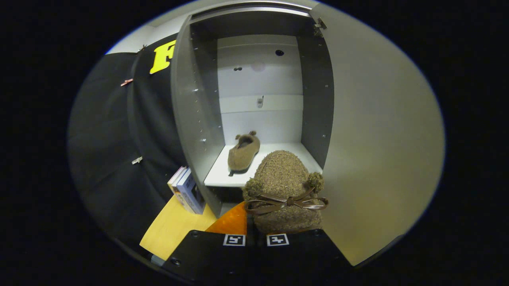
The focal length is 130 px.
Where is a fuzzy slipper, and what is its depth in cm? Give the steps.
Pixel: (243, 152)
Endpoints: (231, 148), (253, 158)
Span in pixels = √((253 - 231)² + (158 - 148)²) = 24 px
Physical span ≈ 7.3 cm
Depth = focal length · physical span / span in pixels = 130 · 7.3 / 24 = 39.5 cm
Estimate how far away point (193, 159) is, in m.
0.299
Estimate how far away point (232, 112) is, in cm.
51.4
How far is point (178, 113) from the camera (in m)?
0.231
